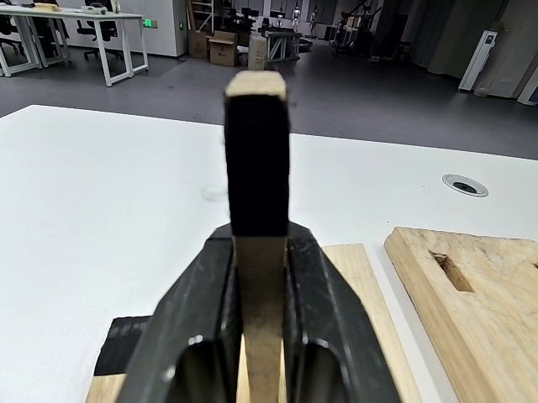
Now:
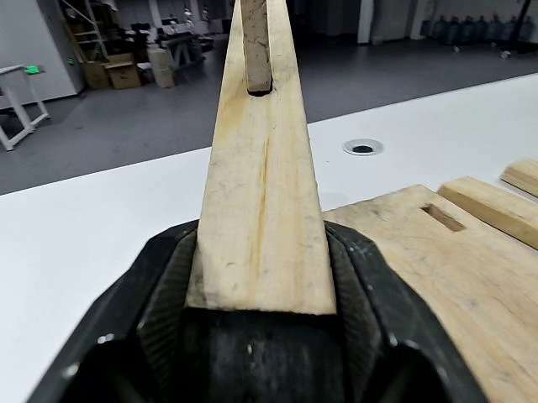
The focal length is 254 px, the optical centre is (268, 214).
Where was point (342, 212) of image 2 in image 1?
[445, 237]
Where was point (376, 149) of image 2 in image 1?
[479, 191]
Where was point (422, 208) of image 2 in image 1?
[535, 265]
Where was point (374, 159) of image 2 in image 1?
[476, 200]
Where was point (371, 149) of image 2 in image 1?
[473, 190]
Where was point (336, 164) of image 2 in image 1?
[433, 191]
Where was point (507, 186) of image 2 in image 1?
out of view
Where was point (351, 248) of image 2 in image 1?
on the gripper
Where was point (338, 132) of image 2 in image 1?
[439, 162]
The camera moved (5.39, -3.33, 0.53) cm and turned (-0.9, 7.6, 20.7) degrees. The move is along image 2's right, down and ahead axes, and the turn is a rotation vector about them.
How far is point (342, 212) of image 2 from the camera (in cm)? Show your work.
Same point in image 1: (445, 237)
Lens distortion: small
Without the rotation = (445, 237) rotated by (0.9, -7.6, -20.7) degrees = (396, 178)
Parallax in x = 396 − 342 = 54 px
Pixels from centre = 396 − 268 = 128 px
Depth = (focal length × move right − pixels from centre × move ahead) ÷ parallax = (254 × 5.39 − 128 × 0.53) ÷ 54 = (1369.06 − 67.84) ÷ 54 = 1301.22 ÷ 54 = 24.1 cm
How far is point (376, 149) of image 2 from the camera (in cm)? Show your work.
Same point in image 1: (479, 191)
Lens distortion: small
Without the rotation = (479, 191) rotated by (0.9, -7.6, -20.7) degrees = (409, 128)
Parallax in x = 409 − 376 = 33 px
Pixels from centre = 409 − 268 = 141 px
Depth = (focal length × move right − pixels from centre × move ahead) ÷ parallax = (254 × 5.39 − 141 × 0.53) ÷ 33 = (1369.06 − 74.73) ÷ 33 = 1294.33 ÷ 33 = 39.2 cm
